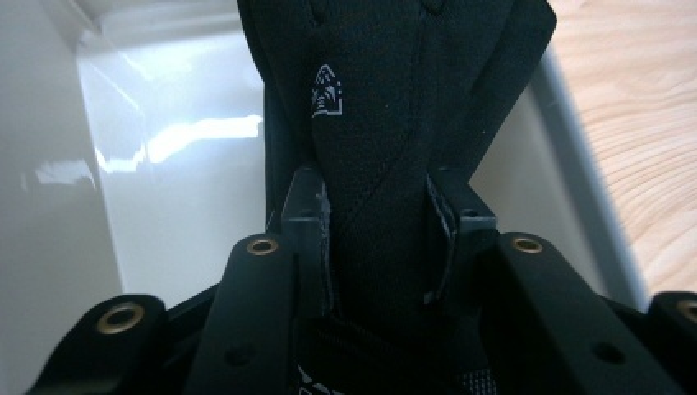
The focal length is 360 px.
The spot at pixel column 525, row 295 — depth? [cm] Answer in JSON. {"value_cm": 6.0}
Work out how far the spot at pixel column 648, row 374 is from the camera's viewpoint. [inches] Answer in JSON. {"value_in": 1.8}
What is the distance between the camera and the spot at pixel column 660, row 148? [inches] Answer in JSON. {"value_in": 9.5}
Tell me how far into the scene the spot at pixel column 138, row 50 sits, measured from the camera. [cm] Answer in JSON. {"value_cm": 18.4}
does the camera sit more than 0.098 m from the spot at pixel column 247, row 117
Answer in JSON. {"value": true}
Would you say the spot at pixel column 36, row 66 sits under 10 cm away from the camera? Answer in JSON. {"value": false}
